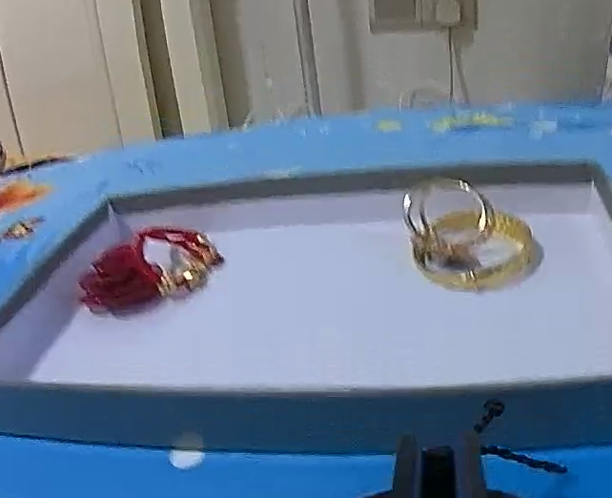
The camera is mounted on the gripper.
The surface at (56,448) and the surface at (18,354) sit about 65 mm from each other.
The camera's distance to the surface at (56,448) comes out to 216 mm.
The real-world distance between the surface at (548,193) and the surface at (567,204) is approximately 13 mm.
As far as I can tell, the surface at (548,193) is 296 mm from the camera.
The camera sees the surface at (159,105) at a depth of 1022 mm.
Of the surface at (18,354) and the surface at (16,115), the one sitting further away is the surface at (16,115).
